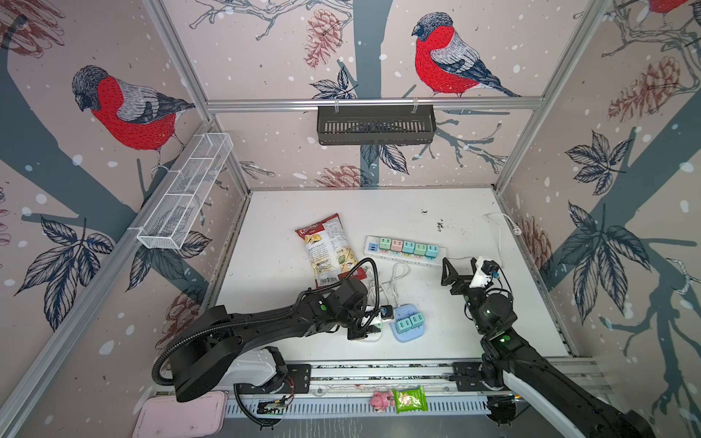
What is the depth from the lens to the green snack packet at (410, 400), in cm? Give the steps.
Actual size ≈ 9.0 cm
Opposite edges: (394, 402), (427, 399)
Apparent size = sqrt((427 - 394)^2 + (402 - 399)^2) = 33 px
Focal length ≈ 270 px
Depth = focal length * actual size / apparent size = 270 * 9.0 / 33 = 73.6 cm
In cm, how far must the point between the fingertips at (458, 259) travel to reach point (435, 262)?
15.6
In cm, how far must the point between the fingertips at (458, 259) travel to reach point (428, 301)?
19.2
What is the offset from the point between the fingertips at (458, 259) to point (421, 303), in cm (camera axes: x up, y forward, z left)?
-16.3, 8.3, 9.0
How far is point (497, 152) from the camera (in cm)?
112.6
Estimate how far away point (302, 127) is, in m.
1.02
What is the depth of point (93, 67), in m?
0.58
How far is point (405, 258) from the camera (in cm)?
96.9
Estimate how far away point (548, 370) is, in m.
0.54
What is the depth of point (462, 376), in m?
0.74
